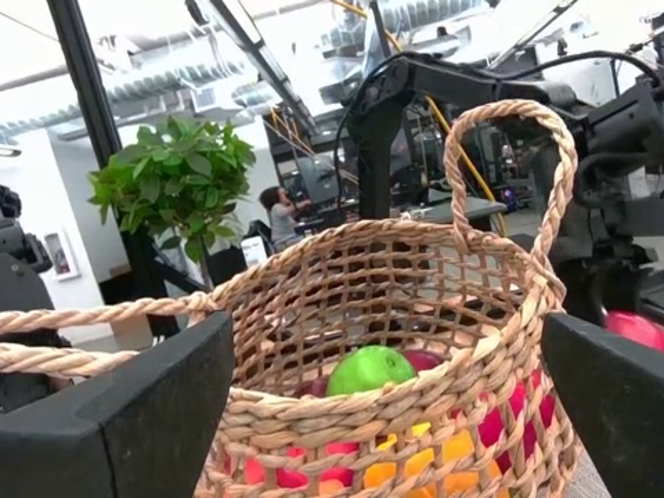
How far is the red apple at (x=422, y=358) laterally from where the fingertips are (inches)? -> Something like 2in to the right.
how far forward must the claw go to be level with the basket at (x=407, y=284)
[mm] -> About 328mm, forward only.
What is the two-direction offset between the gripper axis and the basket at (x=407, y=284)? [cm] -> The gripper should go 4cm to the right and 14cm down.
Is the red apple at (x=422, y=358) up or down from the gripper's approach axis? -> It's down in the gripper's frame.
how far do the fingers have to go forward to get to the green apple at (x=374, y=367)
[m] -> About 0.23m.
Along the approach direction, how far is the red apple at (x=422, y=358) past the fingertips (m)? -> Estimated 0.30m.
